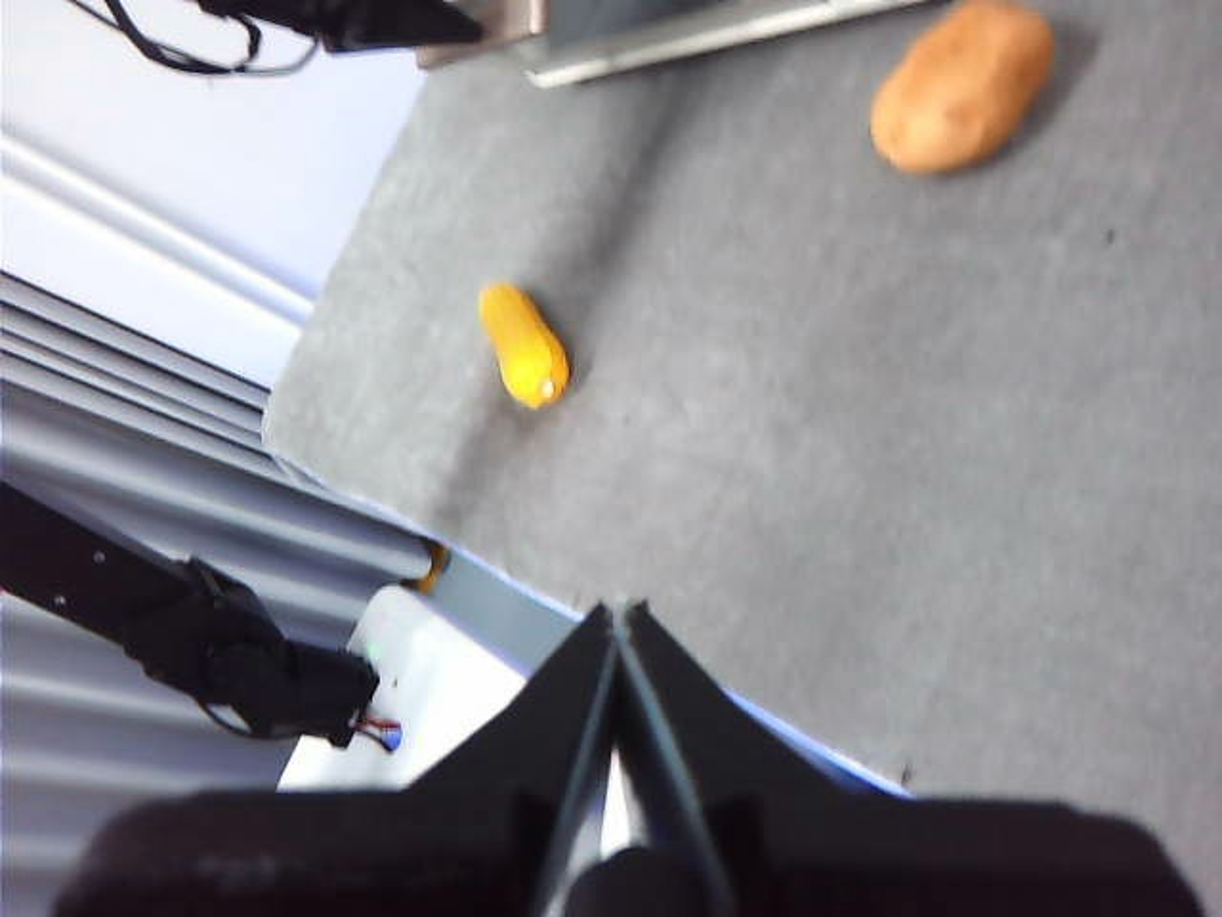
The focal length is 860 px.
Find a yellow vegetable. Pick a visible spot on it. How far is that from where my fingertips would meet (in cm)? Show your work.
Where the fingertips would meet: at (625, 622), depth ≈ 13.4 cm
Yellow vegetable: at (522, 342), depth ≈ 57.7 cm
Forward = object depth − fingertip depth = 57.7 − 13.4 = 44.3 cm
Right of the fingertips ≈ -7.0 cm
Down from the fingertips ≈ -10.2 cm
Distance = √(forward² + right² + down²) = √(44.3² + (-7.0)² + (-10.2)²) = 46.0 cm
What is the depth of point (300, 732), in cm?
58.4
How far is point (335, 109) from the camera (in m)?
1.389
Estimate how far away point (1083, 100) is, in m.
0.412
